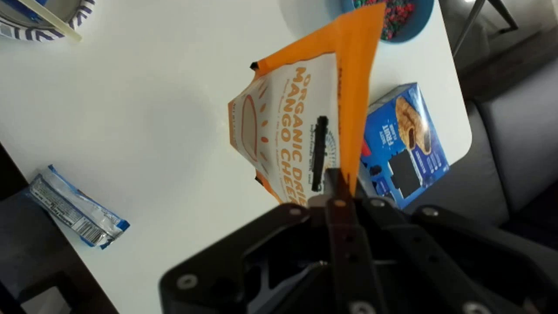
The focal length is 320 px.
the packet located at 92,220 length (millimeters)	130
